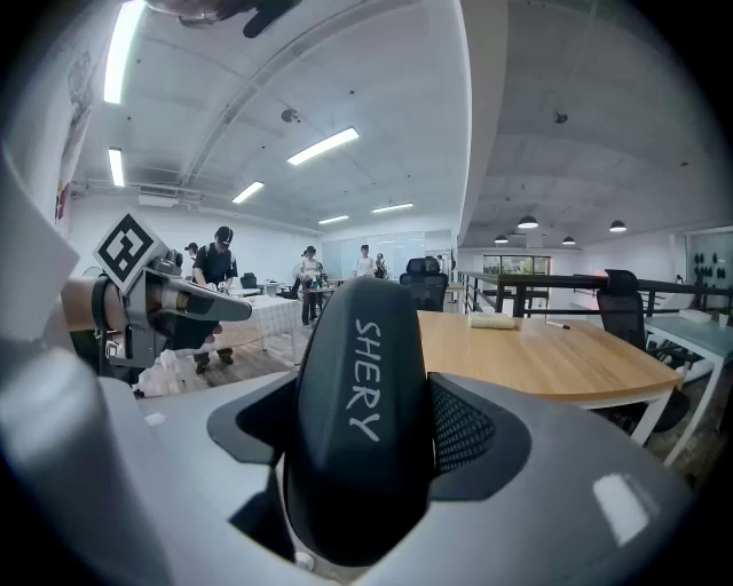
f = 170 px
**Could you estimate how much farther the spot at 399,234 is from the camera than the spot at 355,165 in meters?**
2.0 metres

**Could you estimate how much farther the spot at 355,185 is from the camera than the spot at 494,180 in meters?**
1.5 metres

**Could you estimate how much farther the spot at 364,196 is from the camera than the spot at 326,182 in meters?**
1.0 metres

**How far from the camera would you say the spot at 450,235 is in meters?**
5.2 metres

